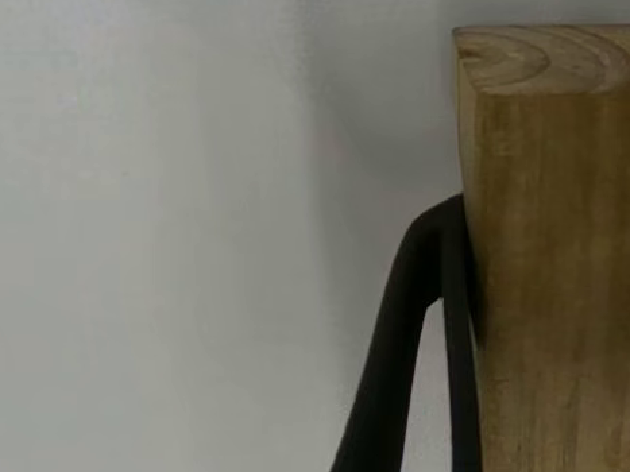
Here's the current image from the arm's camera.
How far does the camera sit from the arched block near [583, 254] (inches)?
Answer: The arched block near [583, 254] sits about 3.9 inches away.
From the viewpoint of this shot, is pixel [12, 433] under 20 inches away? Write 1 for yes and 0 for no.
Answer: 1
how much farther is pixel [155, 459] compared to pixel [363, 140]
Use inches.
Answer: Roughly 1.4 inches.
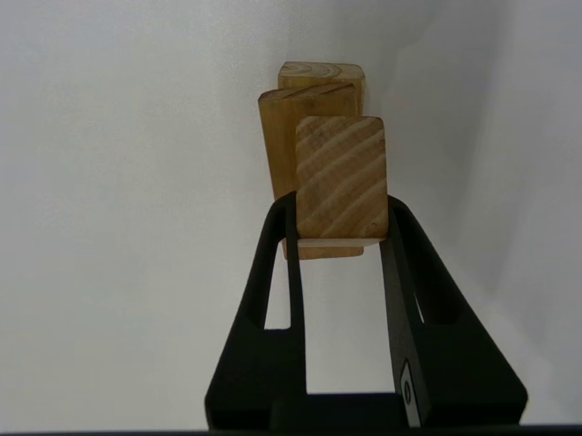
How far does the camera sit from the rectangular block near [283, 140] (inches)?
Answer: The rectangular block near [283, 140] sits about 4.4 inches away.
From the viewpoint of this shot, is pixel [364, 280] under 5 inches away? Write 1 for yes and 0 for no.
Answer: 0
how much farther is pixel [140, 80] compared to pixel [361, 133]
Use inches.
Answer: Roughly 2.3 inches.
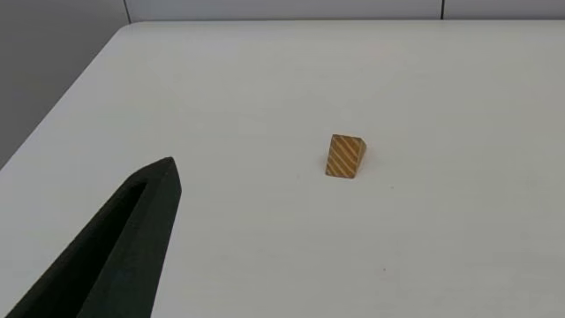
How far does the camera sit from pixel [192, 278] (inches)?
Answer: Pixel [192, 278] sits about 15.3 inches away.
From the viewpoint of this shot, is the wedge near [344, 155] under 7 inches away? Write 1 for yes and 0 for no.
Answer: 0
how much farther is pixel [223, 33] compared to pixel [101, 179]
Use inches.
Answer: Roughly 9.1 inches.
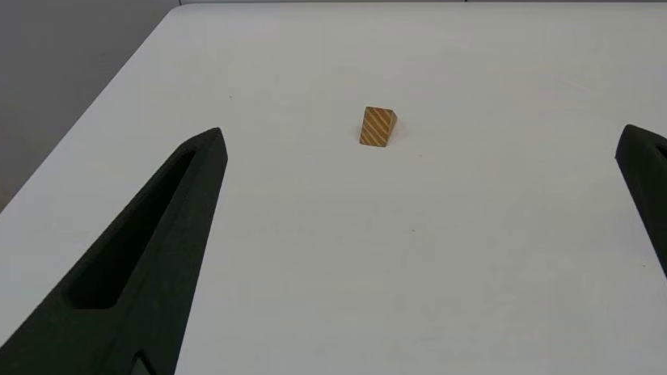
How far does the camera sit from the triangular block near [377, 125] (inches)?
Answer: The triangular block near [377, 125] sits about 18.2 inches away.
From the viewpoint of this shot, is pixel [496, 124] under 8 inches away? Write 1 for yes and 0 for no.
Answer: 0
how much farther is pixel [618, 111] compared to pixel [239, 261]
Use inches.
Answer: Roughly 4.0 inches.
